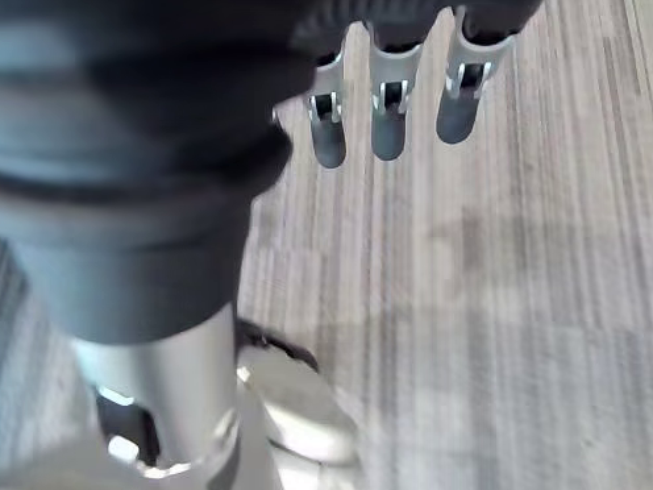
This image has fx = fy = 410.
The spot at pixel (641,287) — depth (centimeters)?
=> 61.3
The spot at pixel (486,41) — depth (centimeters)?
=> 12.1
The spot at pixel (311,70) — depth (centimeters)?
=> 7.5
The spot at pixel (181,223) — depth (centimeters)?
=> 7.3
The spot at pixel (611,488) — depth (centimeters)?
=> 54.1
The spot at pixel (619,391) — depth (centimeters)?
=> 57.4
